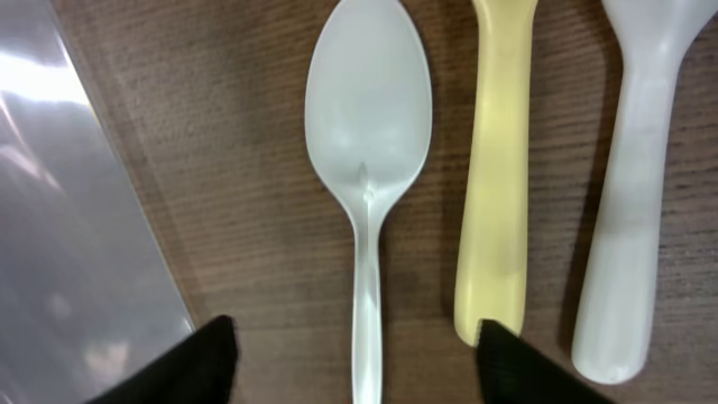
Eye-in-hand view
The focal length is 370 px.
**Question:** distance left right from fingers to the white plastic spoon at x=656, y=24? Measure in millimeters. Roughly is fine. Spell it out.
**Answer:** right by seventy-one millimetres

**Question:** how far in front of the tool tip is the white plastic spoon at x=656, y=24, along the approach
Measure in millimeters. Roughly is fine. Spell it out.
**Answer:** twenty-four millimetres

